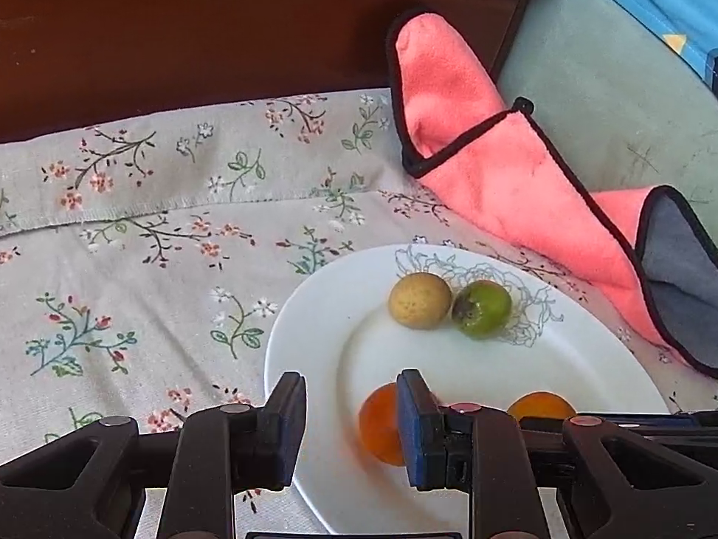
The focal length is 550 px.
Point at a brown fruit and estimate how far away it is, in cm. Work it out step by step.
Pixel: (418, 300)
Opposite edges: (390, 292), (449, 309)
Size in pixels = sqrt((449 - 390)^2 + (309 - 292)^2) = 61 px
Physical size: about 2.9 cm
Distance = focal length * physical size / size in pixels = 550 * 2.9 / 61 = 26.1 cm
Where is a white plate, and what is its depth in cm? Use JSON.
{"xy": [540, 354], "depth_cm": 27.3}
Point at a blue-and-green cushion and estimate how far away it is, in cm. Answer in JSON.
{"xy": [686, 36], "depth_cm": 30.2}
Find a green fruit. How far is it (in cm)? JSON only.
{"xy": [482, 308], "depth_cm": 25.3}
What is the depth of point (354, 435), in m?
0.201
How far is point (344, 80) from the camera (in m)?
0.356
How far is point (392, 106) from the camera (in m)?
0.356
